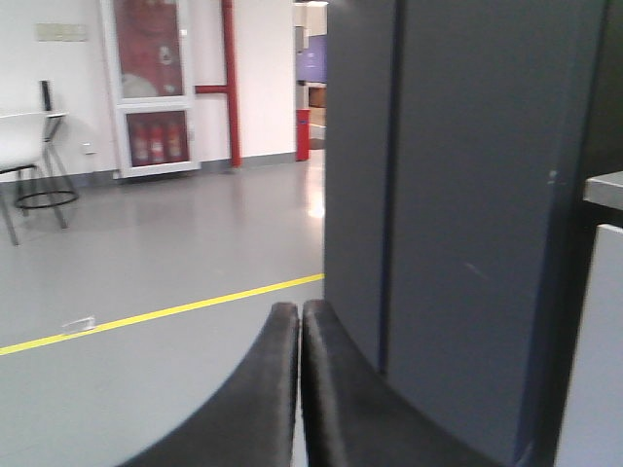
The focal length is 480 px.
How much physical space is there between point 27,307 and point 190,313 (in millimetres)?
739

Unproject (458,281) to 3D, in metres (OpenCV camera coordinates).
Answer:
(0.378, 0.165, 1.126)

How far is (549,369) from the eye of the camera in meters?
0.95

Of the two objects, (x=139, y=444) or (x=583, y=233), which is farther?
(x=139, y=444)

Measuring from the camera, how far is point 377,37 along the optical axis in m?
1.27

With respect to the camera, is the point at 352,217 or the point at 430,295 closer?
the point at 430,295

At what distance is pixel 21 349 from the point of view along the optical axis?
1820mm

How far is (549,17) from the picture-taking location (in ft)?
2.71

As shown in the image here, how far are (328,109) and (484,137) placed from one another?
25.82 inches

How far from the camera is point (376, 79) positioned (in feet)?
4.26

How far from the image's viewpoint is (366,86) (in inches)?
53.09

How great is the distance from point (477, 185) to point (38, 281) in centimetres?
218.5

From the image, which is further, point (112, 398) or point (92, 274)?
point (92, 274)

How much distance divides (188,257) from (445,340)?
173.9cm

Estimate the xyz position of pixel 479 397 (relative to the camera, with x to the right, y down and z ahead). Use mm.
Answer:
(423, 432, 1118)

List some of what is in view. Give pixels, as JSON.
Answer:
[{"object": "red pipe", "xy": [233, 82]}, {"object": "glass-fronted case", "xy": [148, 88]}]

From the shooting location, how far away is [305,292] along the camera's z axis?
2.20 metres

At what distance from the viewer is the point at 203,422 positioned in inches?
2.67
